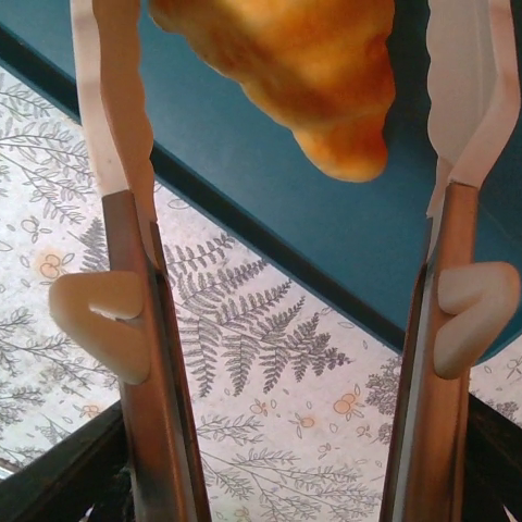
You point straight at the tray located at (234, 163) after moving three centimetres left and three centimetres up.
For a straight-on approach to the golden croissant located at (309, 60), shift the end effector one centimetre right and seven centimetres up.
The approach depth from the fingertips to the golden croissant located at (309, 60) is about seven centimetres.
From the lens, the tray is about nineteen centimetres away.
